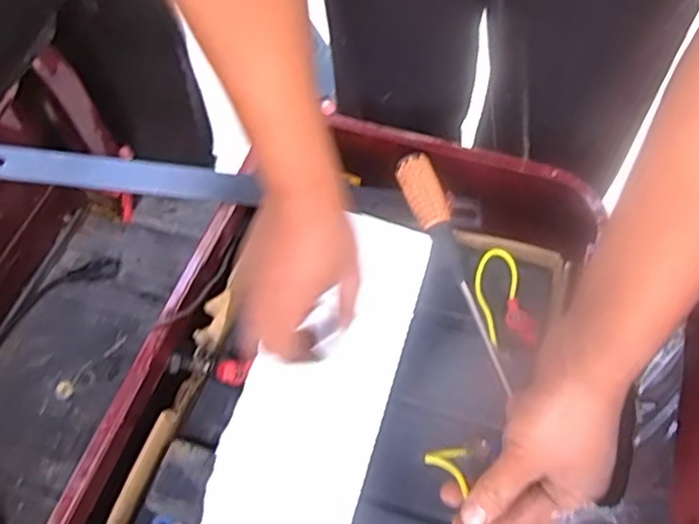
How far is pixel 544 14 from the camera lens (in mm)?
489

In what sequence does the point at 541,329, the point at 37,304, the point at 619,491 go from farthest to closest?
the point at 37,304
the point at 541,329
the point at 619,491

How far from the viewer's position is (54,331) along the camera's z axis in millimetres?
858

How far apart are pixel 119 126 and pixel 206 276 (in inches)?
18.29

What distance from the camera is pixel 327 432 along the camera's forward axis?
49.3cm

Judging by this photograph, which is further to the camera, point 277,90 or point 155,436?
point 155,436

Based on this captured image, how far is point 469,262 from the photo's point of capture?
0.59m

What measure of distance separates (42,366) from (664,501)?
748 mm

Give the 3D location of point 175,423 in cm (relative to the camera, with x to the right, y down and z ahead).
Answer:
(-13.7, 12.8, 53.0)

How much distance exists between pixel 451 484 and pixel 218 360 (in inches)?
9.56

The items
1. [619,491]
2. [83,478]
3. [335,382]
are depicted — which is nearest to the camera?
[619,491]

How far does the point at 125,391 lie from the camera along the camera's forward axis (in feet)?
1.60

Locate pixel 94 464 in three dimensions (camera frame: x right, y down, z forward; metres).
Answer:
(-0.172, 0.138, 0.460)

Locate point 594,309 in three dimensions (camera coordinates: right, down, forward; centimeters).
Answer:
(13.4, 2.6, 34.5)

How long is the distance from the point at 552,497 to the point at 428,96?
364mm

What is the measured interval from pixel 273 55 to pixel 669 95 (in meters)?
0.21

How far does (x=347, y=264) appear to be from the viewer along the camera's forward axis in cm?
43.2

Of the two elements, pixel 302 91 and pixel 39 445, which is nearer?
pixel 302 91

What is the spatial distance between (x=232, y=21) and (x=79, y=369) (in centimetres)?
61.2

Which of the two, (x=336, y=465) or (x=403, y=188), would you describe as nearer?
(x=336, y=465)

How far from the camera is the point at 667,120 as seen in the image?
32.0cm

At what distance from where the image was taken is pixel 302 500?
0.47 meters

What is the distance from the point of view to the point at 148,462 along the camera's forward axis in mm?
510
